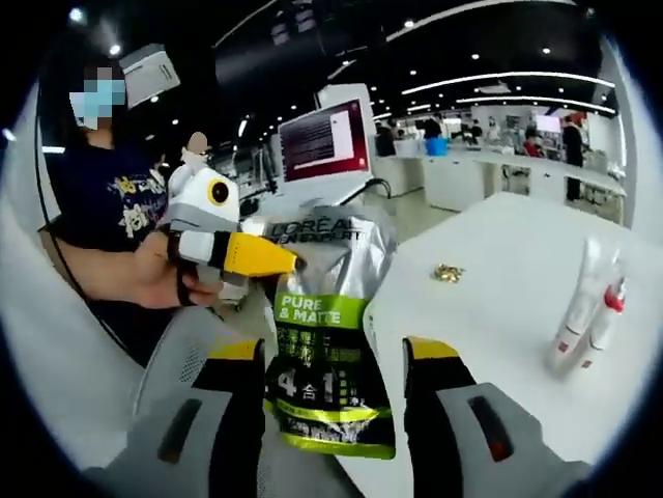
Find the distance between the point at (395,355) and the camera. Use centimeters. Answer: About 28.8 cm from the camera.
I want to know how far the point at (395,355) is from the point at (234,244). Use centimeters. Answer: Close to 27.4 cm.
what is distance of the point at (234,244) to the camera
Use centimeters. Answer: Roughly 13.5 cm.
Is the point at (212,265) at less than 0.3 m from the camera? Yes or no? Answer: Yes
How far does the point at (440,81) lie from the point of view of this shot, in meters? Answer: About 3.577 m.
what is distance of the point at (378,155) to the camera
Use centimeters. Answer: 359.4 cm.
